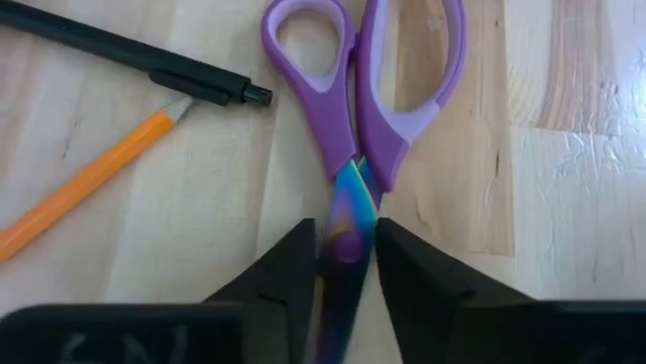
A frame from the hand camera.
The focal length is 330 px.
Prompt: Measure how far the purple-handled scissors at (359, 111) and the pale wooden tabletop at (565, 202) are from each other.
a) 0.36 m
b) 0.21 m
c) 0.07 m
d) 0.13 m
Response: c

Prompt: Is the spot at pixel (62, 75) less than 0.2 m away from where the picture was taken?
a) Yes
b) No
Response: a

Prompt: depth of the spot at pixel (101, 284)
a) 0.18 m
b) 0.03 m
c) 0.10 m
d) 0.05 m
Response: c

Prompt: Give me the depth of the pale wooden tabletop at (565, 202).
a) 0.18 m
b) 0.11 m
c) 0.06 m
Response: b

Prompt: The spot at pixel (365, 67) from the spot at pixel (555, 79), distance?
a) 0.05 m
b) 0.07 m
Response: b

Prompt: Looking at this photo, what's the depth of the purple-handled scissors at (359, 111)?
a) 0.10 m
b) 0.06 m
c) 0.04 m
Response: a

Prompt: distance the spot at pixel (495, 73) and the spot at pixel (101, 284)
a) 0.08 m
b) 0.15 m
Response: b

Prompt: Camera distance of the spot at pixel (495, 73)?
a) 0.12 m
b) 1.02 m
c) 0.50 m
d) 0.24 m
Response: a

